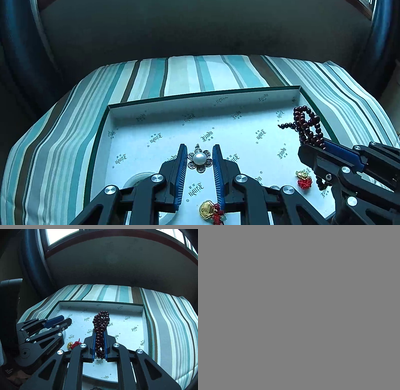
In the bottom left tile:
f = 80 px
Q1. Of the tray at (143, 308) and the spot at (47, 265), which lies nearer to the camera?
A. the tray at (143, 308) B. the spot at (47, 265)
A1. A.

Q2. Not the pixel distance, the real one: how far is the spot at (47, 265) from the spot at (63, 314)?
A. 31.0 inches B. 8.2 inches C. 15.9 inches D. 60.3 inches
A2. A.

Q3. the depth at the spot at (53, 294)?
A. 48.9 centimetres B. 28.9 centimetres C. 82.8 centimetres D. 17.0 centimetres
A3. A.

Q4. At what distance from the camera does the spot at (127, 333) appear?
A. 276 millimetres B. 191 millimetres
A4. B.

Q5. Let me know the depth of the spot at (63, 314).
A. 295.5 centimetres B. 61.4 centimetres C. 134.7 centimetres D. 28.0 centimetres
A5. D.

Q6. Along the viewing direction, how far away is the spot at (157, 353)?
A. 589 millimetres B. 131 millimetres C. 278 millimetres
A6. B.

